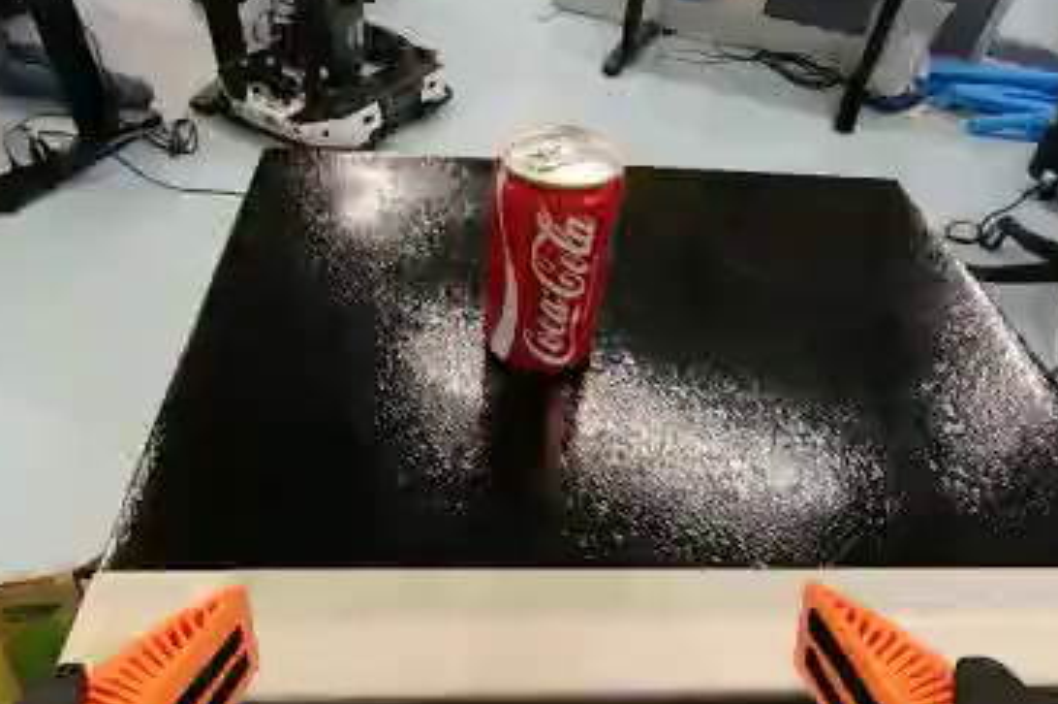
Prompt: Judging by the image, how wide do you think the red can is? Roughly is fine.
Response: roughly 0.06 metres

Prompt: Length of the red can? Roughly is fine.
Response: roughly 0.11 metres

